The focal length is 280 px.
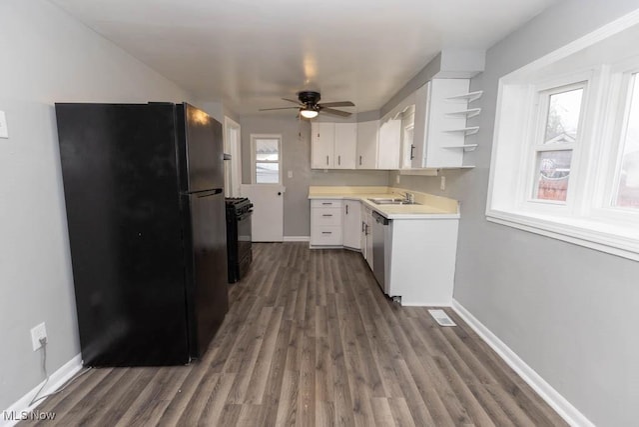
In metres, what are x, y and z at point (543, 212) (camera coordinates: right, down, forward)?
(1.54, -0.01, 1.96)

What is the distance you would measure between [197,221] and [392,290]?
1905 mm

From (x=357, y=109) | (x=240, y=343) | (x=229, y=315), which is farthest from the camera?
(x=357, y=109)

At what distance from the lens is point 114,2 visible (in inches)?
64.9

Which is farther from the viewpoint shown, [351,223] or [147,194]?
[351,223]

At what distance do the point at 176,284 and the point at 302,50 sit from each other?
1.99m

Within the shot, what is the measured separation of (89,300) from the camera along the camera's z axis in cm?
178

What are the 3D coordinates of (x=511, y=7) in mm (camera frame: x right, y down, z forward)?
(1142, -1222, 1690)

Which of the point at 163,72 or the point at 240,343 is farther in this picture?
the point at 163,72

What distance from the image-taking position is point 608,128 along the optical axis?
5.07 ft

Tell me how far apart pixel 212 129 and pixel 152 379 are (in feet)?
5.56

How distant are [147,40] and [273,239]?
142 inches

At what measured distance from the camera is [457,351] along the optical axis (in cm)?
207

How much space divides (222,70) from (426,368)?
10.0ft

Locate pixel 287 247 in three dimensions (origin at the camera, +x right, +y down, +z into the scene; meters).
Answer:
(-0.56, 0.58, 4.90)

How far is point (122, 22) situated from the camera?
1.87m

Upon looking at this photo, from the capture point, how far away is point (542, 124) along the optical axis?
6.53 feet

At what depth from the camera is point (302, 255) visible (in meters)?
4.43

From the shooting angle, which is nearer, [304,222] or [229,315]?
[229,315]

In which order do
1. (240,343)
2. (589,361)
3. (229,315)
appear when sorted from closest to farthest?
(589,361)
(240,343)
(229,315)

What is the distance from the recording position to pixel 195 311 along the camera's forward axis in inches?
72.9

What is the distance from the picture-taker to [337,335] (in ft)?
7.42

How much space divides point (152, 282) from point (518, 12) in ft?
9.24
